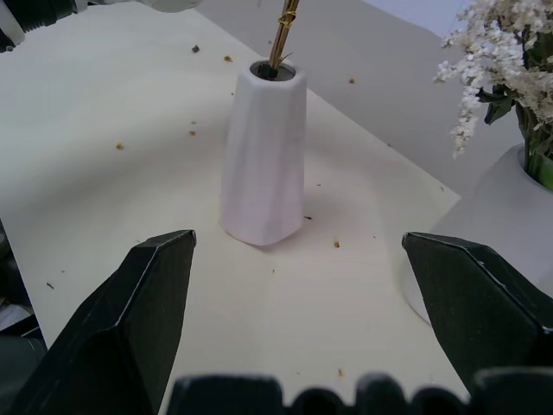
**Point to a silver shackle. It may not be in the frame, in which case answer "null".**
null

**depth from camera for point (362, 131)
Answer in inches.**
17.9 inches

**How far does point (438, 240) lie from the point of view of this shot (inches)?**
3.4 inches

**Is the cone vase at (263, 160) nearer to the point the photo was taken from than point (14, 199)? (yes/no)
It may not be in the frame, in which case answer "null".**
yes

